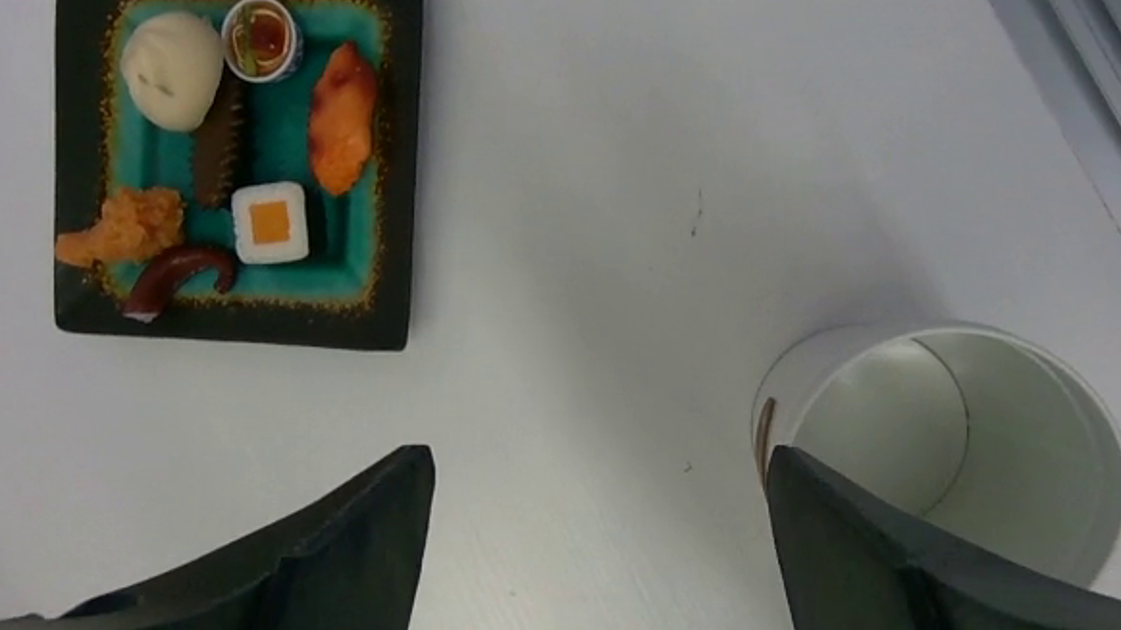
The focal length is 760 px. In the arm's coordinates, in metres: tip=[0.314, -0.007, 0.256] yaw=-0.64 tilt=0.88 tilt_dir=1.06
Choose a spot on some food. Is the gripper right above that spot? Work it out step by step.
Food: at (343, 95)
Where the gripper would land: (679, 399)
Error right in the picture ≈ -0.165 m
Error up in the picture ≈ 0.156 m
Picture right, in the arm's axes = (cos(yaw), sin(yaw)) = (cos(-0.64), sin(-0.64)) = (0.802, -0.597)
Picture up, in the arm's axes = (-sin(yaw), cos(yaw)) = (0.597, 0.802)
Move = error right * picture right + error up * picture up = -0.165 * (0.802, -0.597) + 0.156 * (0.597, 0.802) = (-0.039, 0.224) m
Target = tip + move = (0.314, -0.007) + (-0.039, 0.224) = (0.275, 0.217) m
Length of the move = sqrt((-0.039)^2 + 0.224^2) = 0.227 m
Lined up (within 0.02 m)? 0.227 >= 0.02, so no
